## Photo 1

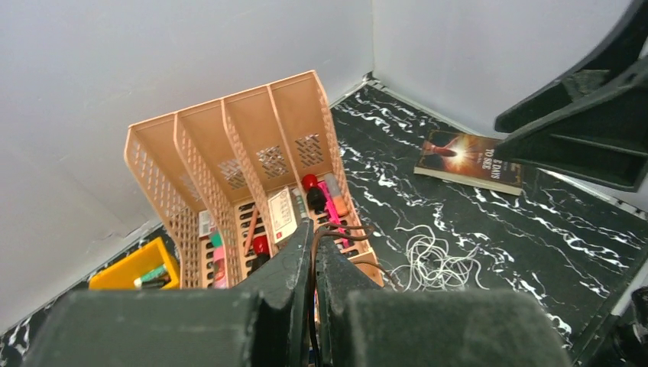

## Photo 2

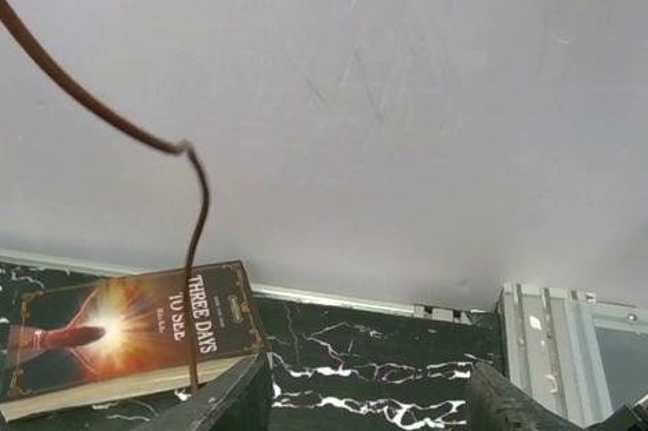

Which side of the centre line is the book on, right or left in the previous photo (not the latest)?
right
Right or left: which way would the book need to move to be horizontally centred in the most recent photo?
right
